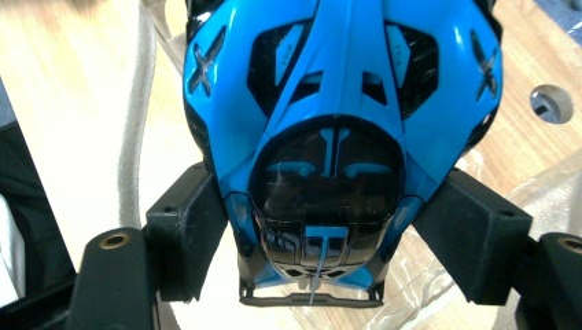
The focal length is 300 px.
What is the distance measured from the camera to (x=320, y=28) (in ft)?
0.18

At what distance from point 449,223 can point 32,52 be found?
1.489ft

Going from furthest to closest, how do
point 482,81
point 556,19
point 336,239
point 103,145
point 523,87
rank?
point 556,19 > point 523,87 > point 103,145 > point 336,239 > point 482,81

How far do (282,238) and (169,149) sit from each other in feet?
0.86

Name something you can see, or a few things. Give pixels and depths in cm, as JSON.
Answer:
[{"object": "blue toy car", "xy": [339, 138], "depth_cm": 6.6}]

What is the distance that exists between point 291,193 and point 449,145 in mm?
38

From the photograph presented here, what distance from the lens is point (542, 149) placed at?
32.2 cm

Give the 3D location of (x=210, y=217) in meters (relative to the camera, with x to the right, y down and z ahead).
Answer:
(-0.022, 0.015, 0.083)

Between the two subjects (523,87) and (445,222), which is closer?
(445,222)

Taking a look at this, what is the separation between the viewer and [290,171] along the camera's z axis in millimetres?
71

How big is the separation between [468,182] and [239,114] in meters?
0.06

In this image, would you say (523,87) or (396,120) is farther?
(523,87)

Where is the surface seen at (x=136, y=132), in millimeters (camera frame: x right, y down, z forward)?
(-46, -9, 88)

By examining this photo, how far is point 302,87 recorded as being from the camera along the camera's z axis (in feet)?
0.20

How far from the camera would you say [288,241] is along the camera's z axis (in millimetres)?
83

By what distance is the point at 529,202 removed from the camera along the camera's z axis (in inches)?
12.01

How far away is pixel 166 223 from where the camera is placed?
0.07m

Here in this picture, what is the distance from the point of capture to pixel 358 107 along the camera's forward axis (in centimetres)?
6.2
